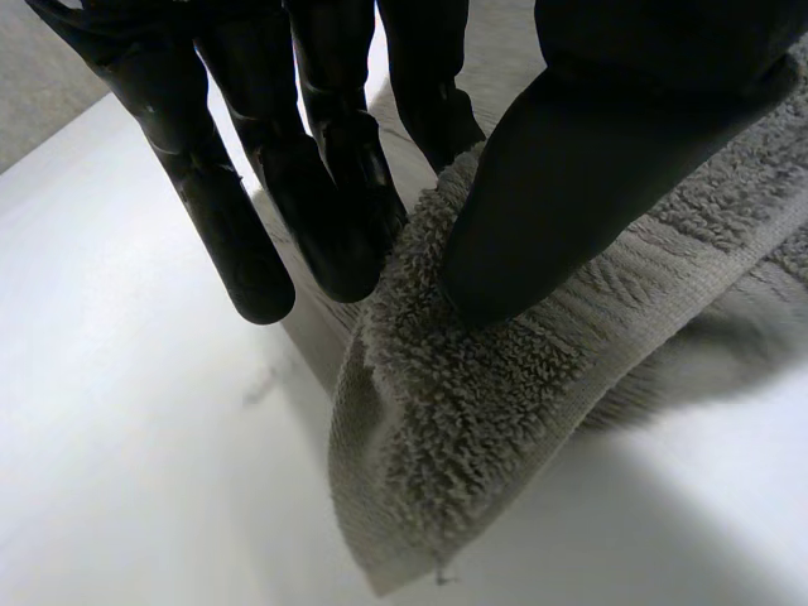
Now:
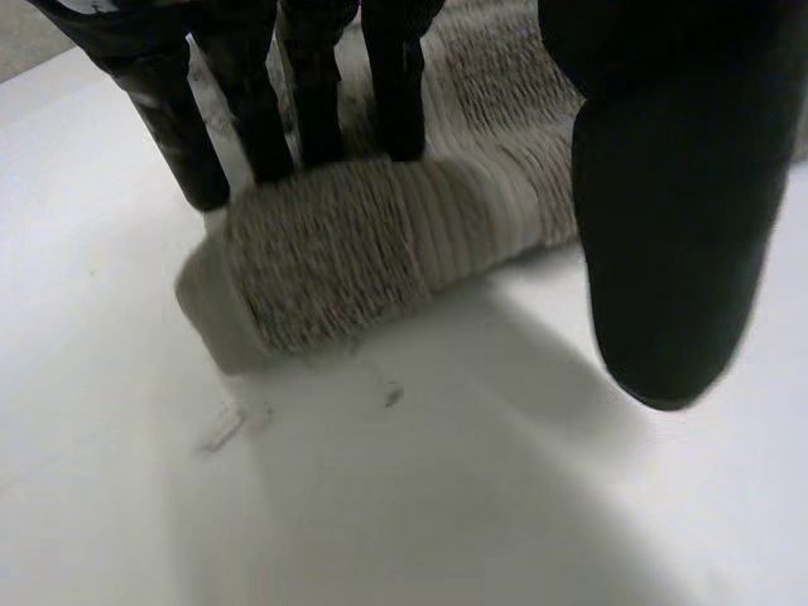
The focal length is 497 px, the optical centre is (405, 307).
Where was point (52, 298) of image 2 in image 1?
[107, 321]
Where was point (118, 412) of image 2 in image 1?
[177, 391]
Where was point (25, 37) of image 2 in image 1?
[38, 113]
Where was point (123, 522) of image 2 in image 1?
[196, 463]
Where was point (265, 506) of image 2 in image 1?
[300, 430]
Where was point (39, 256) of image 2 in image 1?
[89, 292]
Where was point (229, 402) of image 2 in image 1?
[262, 366]
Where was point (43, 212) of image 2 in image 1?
[84, 257]
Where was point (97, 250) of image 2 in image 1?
[136, 277]
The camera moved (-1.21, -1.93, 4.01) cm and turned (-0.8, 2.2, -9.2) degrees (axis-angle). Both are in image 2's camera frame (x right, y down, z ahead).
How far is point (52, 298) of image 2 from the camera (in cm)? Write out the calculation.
In image 1: (107, 321)
Lens distortion: small
Without the rotation = (107, 321) rotated by (0.8, -2.2, 9.2) degrees = (83, 264)
Shift in y = 264 - 298 = -34 px
Pixels from centre = 264 - 307 = -43 px
Depth = (focal length * move down - pixels from centre * move ahead) / shift = (497 * (-1.93) - (-43) * 4.01) / (-34) = (-959.21 - (-172.43)) / (-34) = -786.78 / (-34) = 23.1 cm
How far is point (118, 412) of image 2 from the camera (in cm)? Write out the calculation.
In image 1: (177, 391)
Lens distortion: small
Without the rotation = (177, 391) rotated by (0.8, -2.2, 9.2) degrees = (144, 346)
Shift in y = 346 - 412 = -66 px
Pixels from centre = 346 - 307 = 39 px
Depth = (focal length * move down - pixels from centre * move ahead) / shift = (497 * (-1.93) - 39 * 4.01) / (-66) = (-959.21 - 156.39) / (-66) = -1115.6 / (-66) = 16.9 cm
